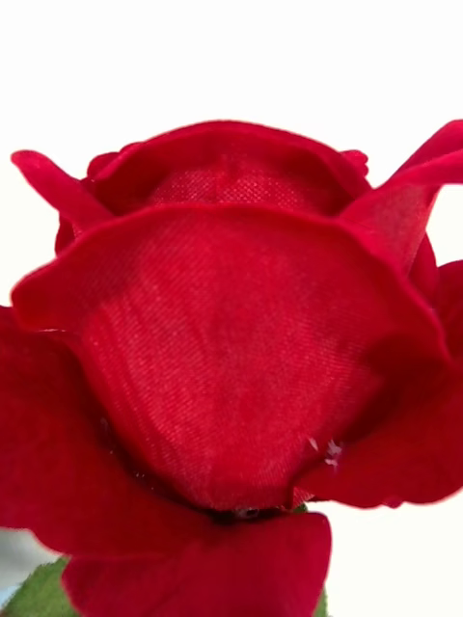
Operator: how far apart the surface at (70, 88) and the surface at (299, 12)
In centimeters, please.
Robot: 6.9 centimeters
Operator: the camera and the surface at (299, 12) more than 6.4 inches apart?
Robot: no
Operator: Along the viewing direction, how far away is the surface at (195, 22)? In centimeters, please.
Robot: 10.6 centimeters
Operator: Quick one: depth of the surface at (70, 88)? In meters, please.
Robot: 0.111 meters
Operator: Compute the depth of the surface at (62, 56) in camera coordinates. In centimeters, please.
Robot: 11.0 centimeters
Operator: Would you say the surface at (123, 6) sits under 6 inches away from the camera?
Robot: yes
